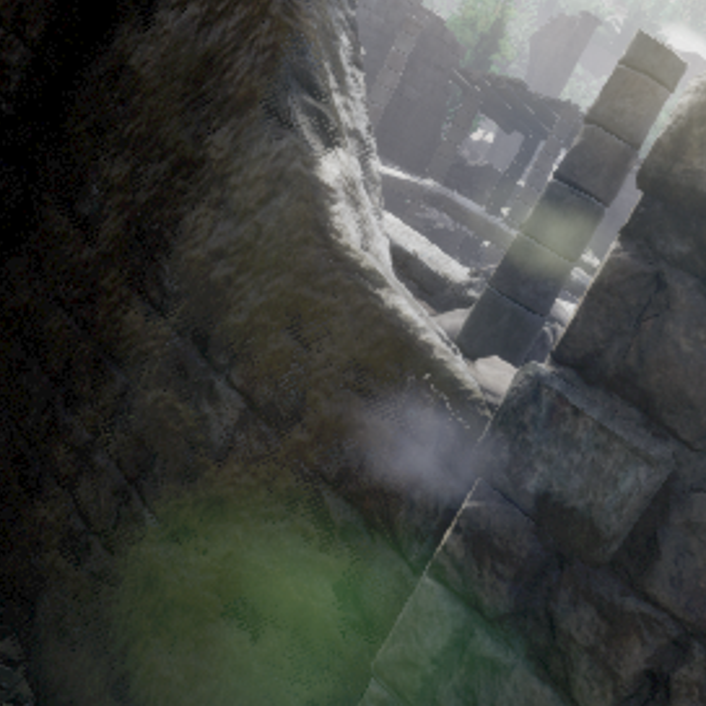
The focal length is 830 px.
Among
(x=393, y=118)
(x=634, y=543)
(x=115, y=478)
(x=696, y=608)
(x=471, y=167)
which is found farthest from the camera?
(x=471, y=167)

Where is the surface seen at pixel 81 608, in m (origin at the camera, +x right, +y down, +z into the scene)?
(-1.40, 1.36, 4.83)

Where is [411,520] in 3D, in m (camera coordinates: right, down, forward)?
(0.26, 0.68, 3.40)

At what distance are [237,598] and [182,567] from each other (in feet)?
1.38

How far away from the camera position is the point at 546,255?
252 inches

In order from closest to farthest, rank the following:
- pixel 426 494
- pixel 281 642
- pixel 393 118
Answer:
pixel 426 494, pixel 281 642, pixel 393 118

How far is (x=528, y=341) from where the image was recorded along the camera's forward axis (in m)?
6.69

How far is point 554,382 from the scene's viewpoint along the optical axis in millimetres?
2578

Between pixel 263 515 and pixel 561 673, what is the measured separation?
1.77m

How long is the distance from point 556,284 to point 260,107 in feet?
10.2

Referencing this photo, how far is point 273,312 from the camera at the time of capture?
4.08 m

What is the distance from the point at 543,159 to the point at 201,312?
65.5ft

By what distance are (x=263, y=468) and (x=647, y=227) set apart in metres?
2.21

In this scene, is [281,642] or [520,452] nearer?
[520,452]

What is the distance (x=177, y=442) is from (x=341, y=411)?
1.13 metres

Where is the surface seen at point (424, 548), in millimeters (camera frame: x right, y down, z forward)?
(302, 777, 3331)

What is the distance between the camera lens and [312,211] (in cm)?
405

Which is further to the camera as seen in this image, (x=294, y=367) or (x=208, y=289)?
(x=208, y=289)

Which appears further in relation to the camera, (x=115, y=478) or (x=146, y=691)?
(x=115, y=478)

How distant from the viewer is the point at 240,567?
399 centimetres

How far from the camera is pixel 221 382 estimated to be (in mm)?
4371

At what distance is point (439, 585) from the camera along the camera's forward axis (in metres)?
2.85

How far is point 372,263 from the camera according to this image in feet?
13.1
